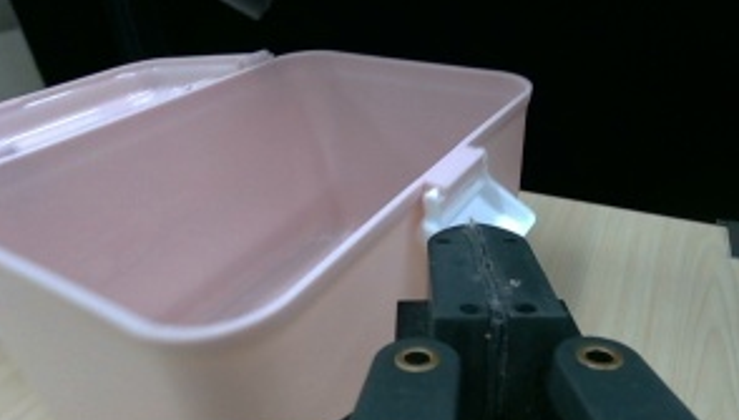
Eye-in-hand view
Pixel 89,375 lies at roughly 18 centimeters from the camera.
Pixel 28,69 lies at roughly 149 centimeters from the camera.
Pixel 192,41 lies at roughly 131 centimeters from the camera.
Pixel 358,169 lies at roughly 37 centimeters from the camera.
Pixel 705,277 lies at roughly 32 centimeters from the camera.
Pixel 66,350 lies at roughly 18 centimeters from the camera.
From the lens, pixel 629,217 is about 39 centimeters away.
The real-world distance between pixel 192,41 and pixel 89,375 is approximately 125 centimeters.
